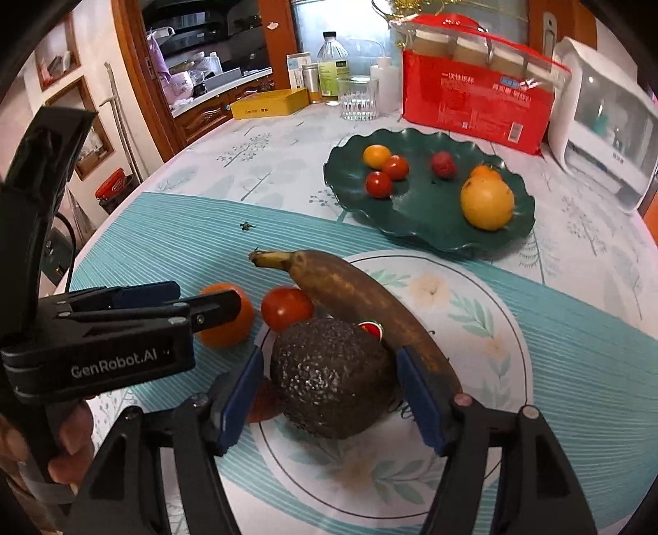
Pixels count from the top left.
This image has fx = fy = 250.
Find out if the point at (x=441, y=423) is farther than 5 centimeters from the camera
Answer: yep
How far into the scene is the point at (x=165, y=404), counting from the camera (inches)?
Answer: 5.7 inches
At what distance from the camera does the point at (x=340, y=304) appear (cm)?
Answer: 14.8 centimeters
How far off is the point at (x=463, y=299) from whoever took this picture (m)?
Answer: 0.174 meters
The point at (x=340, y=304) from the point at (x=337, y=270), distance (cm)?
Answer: 2.1 centimeters
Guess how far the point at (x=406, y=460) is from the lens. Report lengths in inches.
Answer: 4.6 inches
